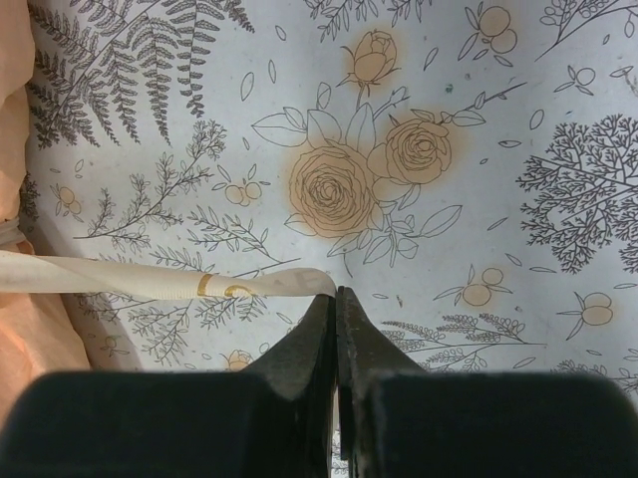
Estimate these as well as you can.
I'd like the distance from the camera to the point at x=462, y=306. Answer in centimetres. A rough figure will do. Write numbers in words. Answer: nineteen centimetres
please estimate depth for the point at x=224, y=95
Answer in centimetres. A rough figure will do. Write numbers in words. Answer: nineteen centimetres
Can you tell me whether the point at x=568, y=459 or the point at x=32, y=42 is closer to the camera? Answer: the point at x=568, y=459
